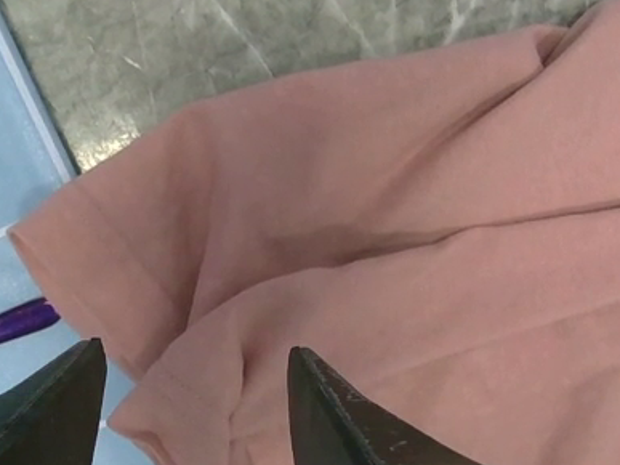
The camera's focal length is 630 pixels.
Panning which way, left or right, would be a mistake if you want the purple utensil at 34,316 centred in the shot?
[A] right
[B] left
[A] right
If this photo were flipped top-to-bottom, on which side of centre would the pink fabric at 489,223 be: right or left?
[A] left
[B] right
[B] right
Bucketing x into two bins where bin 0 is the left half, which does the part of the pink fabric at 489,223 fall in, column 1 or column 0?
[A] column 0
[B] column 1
[B] column 1
